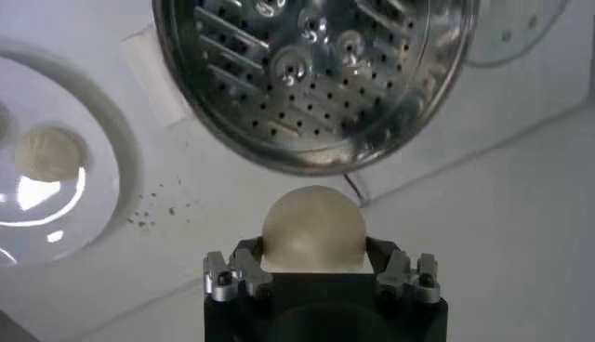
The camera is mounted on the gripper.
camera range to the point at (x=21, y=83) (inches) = 16
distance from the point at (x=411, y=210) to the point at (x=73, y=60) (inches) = 23
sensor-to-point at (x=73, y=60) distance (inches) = 17
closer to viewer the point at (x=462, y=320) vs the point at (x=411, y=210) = point at (x=462, y=320)
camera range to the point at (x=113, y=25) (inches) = 16
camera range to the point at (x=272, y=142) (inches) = 15
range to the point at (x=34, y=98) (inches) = 16
